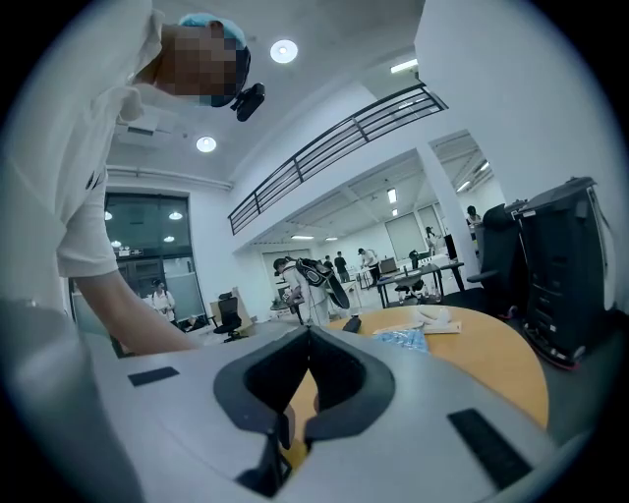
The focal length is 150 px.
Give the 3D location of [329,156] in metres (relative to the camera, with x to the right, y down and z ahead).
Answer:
(0.388, -1.933, 2.612)

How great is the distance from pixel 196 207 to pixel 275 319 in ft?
14.088

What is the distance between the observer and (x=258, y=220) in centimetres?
362.0

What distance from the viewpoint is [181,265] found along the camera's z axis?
3.335m

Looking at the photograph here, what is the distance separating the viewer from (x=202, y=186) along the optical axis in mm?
4142

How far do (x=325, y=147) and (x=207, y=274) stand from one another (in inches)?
172.31

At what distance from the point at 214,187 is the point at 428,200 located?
24.782 feet

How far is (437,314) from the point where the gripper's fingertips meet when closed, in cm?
63.3

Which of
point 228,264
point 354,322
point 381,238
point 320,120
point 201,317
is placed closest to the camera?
point 354,322

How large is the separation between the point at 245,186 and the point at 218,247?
6.792 ft

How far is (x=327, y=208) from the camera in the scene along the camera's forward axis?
379.3cm

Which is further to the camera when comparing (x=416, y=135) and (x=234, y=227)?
(x=234, y=227)

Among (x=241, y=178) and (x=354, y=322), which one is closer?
(x=354, y=322)

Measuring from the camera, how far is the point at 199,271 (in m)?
3.526

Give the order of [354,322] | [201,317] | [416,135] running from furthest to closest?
1. [201,317]
2. [416,135]
3. [354,322]

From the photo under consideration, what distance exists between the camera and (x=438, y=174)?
60.76 inches

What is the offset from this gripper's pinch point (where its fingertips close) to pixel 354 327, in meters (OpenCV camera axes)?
(0.213, 0.291, 0.529)

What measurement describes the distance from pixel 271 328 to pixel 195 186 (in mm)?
5042

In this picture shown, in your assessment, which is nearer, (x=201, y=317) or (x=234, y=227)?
(x=201, y=317)

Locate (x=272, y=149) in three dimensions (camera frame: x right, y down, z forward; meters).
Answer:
(-1.020, -2.852, 3.494)

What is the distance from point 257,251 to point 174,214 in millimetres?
2977

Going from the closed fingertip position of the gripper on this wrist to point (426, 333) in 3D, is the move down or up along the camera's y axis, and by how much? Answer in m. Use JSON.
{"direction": "down", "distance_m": 0.244}

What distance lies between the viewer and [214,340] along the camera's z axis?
9.395 ft

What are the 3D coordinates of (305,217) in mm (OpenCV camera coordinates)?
(-138, -1010, 4019)

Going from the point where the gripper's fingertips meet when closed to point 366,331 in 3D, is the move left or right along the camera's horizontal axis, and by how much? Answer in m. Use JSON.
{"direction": "right", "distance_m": 0.275}

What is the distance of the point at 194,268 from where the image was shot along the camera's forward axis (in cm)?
359.6

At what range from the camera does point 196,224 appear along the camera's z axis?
3.747 meters
